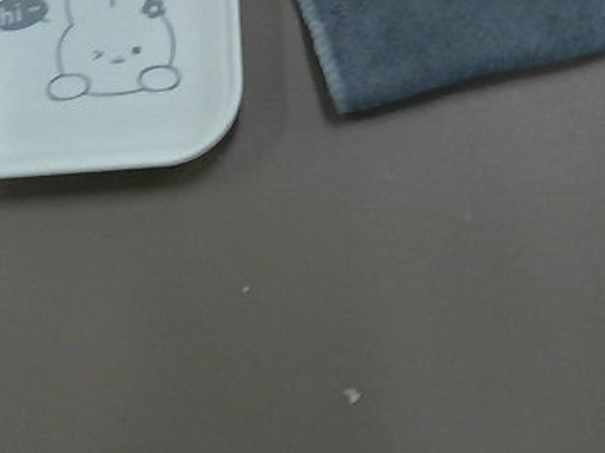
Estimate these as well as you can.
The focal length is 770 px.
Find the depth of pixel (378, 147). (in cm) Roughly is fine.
roughly 32 centimeters
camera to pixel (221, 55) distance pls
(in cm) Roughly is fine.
roughly 33 centimeters
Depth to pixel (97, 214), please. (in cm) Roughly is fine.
roughly 33 centimeters
